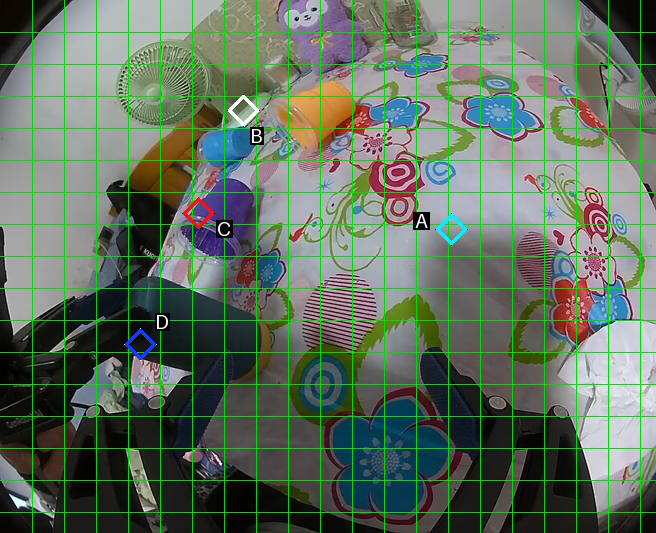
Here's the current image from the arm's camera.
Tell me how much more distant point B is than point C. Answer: 9.9 in
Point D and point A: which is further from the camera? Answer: point A
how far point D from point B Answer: 22.3 in
